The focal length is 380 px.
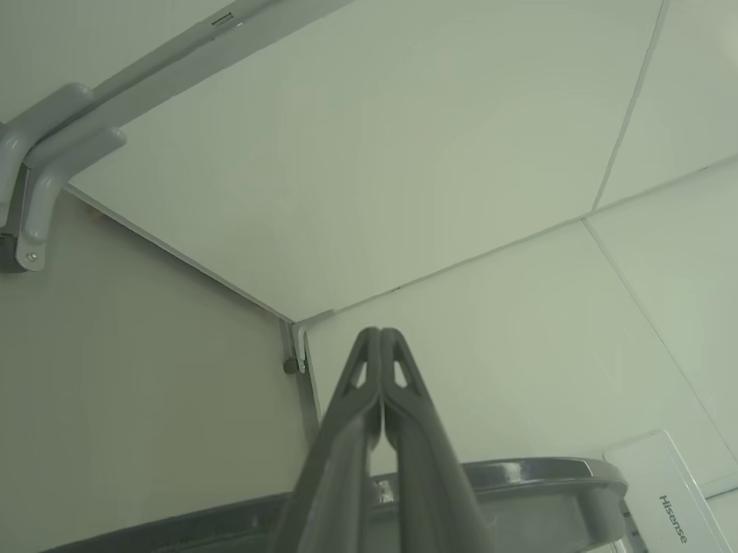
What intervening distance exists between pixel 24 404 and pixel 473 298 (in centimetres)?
104.9

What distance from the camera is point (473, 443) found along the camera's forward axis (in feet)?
3.23

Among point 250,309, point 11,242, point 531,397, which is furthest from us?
point 250,309

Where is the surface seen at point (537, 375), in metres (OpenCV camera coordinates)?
(0.459, 0.272, 1.001)

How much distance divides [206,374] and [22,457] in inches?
16.62

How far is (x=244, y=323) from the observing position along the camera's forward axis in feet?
3.80

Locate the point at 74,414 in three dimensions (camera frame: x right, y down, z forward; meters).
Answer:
(-0.460, 0.215, 0.565)

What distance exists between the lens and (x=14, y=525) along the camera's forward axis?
42.8cm

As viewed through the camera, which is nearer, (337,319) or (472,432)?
(472,432)

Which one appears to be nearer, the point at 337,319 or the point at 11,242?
the point at 11,242

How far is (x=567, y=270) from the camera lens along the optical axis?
108.5cm

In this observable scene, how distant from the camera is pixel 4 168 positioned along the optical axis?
22.71 inches

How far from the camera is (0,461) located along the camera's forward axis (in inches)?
17.72

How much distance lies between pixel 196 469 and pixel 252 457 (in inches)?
7.44

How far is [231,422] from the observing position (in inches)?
34.84

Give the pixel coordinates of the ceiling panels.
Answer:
(380, 154)

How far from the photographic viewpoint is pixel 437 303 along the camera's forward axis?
1193mm

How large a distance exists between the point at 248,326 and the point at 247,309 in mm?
67
